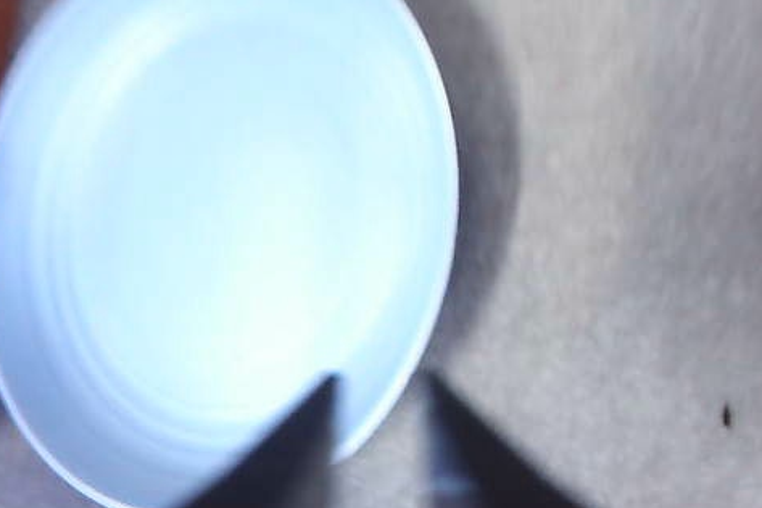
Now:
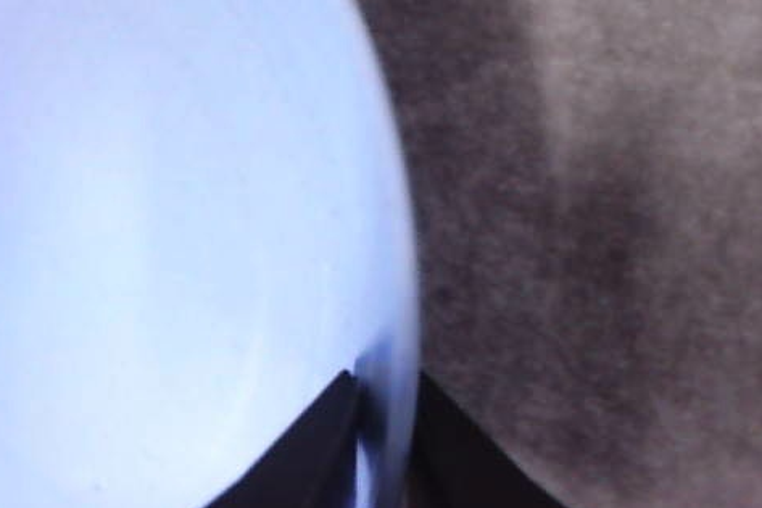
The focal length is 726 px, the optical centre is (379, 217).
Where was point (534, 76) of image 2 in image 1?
[495, 74]
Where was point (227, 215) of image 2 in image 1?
[327, 164]
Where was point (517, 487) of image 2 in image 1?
on the gripper
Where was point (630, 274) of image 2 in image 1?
[549, 165]
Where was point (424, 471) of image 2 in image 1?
on the gripper
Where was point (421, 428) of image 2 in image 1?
on the gripper
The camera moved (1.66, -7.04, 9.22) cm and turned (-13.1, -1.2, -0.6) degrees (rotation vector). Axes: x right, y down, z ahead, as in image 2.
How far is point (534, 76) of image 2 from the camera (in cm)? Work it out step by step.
Same point in image 1: (495, 74)
Lens distortion: small
With the camera's turn undone = (495, 74) rotated by (13.1, 1.2, 0.6) degrees = (523, -109)
Shift in y = -109 - 76 = -185 px
Pixels from centre = -109 - 217 = -326 px
Depth = (focal length * move down - pixels from centre * move ahead) / shift = (726 * (-7.04) - (-326) * 9.22) / (-185) = (-5111.04 - (-3005.72)) / (-185) = -2105.32 / (-185) = 11.4 cm
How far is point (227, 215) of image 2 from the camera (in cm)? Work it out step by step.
Same point in image 1: (327, 164)
Lens distortion: small
With the camera's turn undone = (327, 164) rotated by (13.1, 1.2, 0.6) degrees = (342, -9)
Shift in y = -9 - 215 = -224 px
Pixels from centre = -9 - 217 = -226 px
Depth = (focal length * move down - pixels from centre * move ahead) / shift = (726 * (-7.04) - (-226) * 9.22) / (-224) = (-5111.04 - (-2083.72)) / (-224) = -3027.32 / (-224) = 13.5 cm
